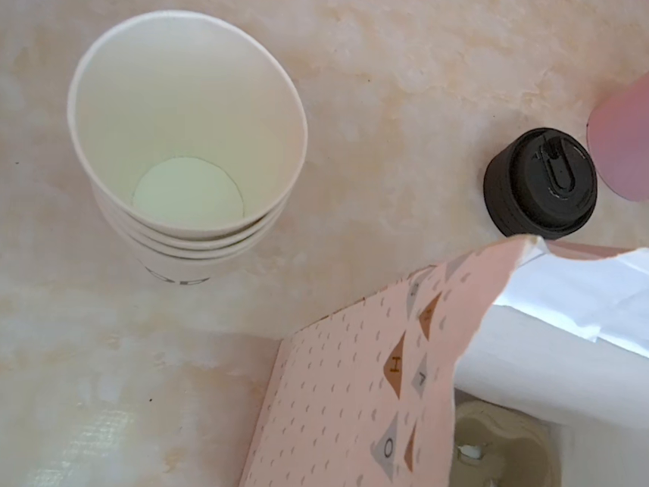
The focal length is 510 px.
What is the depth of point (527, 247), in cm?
11.9
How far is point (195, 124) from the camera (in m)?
0.266
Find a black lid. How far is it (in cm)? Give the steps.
Location: (540, 188)
Endpoints: (484, 183), (596, 183)
Apparent size = 596 - 484 = 112 px
Actual size: about 9.0 cm
Distance from the camera = focal length * actual size / apparent size = 510 * 9.0 / 112 = 41.0 cm
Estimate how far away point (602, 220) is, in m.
0.501
